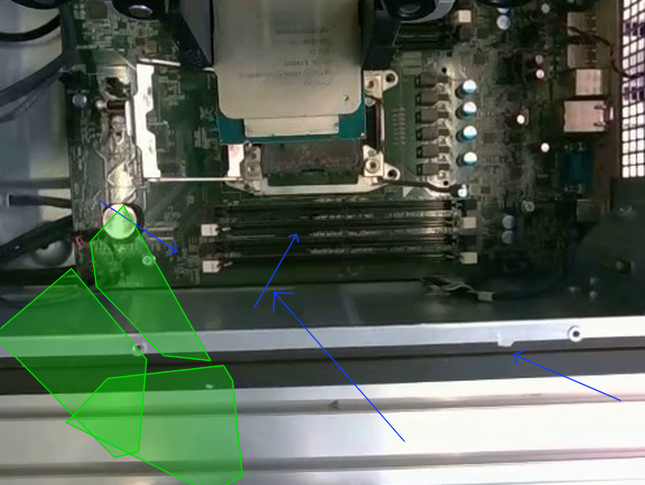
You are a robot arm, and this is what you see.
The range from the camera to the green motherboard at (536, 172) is 12 inches.
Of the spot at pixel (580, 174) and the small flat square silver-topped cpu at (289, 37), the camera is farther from the spot at pixel (580, 174).
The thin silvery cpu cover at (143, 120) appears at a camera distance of 12 inches.
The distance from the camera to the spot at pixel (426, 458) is 13 inches.
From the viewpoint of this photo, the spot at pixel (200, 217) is 12 inches away.
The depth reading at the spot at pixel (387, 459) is 13 inches.
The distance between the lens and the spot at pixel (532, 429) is 13 inches.
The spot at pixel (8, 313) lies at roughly 10 inches from the camera.
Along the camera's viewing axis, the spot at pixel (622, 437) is 13 inches out.
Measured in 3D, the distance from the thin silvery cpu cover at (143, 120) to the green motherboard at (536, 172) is 9 inches.
